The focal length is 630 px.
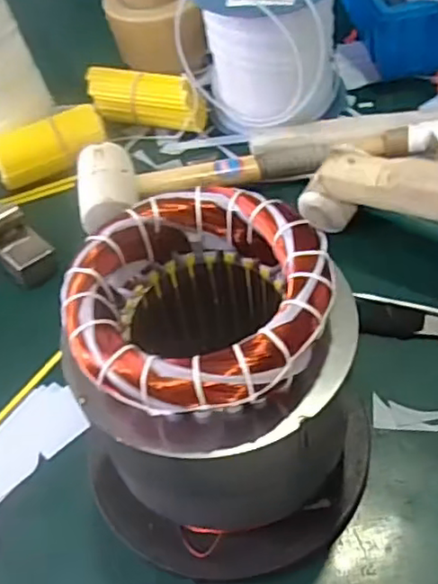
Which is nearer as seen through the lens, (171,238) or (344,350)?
(344,350)

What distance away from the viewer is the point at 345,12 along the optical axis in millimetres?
754

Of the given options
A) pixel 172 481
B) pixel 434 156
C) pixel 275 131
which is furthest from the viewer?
pixel 275 131

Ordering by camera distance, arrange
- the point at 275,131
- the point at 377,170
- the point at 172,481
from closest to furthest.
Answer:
the point at 172,481 → the point at 377,170 → the point at 275,131

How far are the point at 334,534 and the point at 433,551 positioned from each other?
63 millimetres

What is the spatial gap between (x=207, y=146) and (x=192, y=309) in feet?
1.076

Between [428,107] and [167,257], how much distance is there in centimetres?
42.2

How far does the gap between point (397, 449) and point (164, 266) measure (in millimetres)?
210

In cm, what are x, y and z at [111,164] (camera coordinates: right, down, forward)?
(-9.9, -11.7, 59.6)

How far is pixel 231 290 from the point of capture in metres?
0.390

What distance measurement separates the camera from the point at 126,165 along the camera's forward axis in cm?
60.8

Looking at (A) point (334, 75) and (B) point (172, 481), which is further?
(A) point (334, 75)

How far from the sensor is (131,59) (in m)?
0.732

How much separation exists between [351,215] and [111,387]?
33.0cm

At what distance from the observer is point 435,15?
64.0 cm

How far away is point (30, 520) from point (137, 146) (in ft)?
1.333

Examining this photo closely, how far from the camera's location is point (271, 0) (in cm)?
57.3

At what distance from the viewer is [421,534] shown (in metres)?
0.391

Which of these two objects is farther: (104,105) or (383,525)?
(104,105)

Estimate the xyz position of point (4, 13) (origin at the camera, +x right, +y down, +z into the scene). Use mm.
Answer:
(-208, -269, 644)

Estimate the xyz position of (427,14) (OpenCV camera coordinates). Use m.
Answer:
(0.205, -0.270, 0.640)

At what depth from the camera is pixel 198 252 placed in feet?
1.204

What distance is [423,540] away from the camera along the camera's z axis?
0.389 metres
